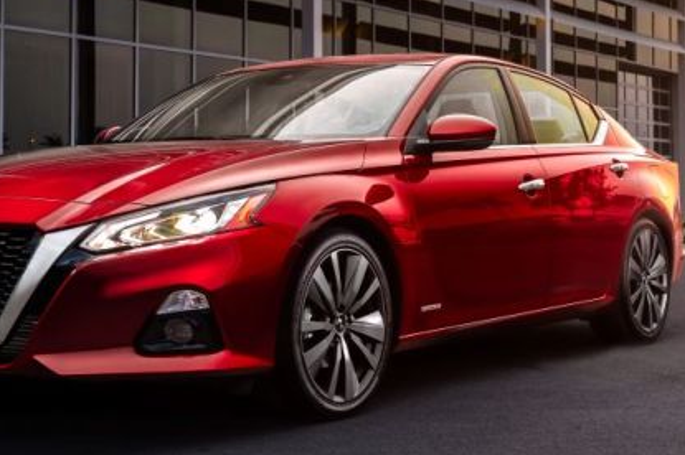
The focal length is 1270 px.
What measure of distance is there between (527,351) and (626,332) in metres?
0.63

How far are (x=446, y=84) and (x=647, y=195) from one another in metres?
2.02

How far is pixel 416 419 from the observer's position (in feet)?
17.5

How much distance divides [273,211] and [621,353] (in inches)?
124

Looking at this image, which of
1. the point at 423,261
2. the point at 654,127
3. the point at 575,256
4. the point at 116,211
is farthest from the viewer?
the point at 654,127

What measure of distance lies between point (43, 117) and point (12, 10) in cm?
174

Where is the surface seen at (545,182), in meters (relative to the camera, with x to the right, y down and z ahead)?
(1.04, -0.23, 6.49)

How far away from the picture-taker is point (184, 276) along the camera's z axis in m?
4.57

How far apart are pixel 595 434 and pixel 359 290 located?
1.10 metres

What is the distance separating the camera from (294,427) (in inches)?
201

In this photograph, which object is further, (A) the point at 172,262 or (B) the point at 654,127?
(B) the point at 654,127

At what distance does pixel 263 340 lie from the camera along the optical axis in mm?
4832

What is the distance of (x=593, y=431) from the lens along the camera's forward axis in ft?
16.8

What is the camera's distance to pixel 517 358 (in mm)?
7139

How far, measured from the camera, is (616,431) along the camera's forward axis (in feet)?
16.8

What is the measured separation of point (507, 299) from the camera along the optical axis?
20.4ft

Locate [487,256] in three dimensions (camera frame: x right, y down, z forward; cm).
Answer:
(69, 13, 601)

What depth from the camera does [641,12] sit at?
118 feet

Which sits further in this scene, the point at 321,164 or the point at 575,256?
the point at 575,256

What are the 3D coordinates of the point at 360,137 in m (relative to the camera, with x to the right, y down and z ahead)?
(0.08, -0.40, 5.56)

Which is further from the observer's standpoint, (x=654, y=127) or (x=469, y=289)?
(x=654, y=127)

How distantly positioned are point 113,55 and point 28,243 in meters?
16.9

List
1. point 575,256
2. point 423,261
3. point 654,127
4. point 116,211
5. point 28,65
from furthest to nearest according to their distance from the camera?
point 654,127, point 28,65, point 575,256, point 423,261, point 116,211
